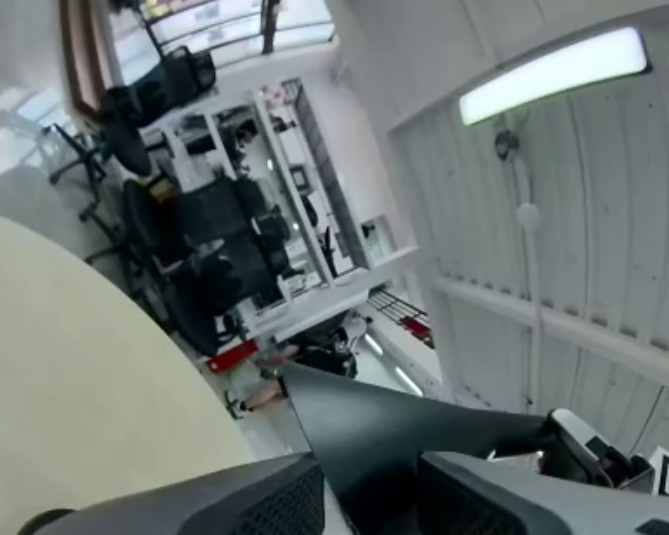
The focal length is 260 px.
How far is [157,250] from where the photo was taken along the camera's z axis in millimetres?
1453

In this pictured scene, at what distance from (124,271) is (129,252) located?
143 millimetres

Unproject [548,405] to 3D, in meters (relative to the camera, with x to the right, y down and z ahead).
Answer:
(2.241, 1.349, 1.925)

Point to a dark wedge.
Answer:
(369,459)

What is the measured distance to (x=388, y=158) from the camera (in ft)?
9.797

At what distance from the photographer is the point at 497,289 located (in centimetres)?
231.5

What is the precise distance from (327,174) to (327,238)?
63.9 cm

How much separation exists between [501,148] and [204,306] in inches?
86.97

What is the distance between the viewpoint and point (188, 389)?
525 mm

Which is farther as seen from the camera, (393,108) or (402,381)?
(402,381)

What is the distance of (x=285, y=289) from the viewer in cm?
236.7

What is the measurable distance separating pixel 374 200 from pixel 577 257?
6923 mm

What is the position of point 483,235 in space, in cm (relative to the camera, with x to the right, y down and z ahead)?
(140.7, -35.8, 229.3)

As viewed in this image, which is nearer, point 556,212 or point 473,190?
point 556,212

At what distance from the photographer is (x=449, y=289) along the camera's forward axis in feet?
9.498

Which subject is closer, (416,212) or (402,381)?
(416,212)

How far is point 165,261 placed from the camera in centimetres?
156.8

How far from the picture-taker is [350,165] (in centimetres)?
764.5
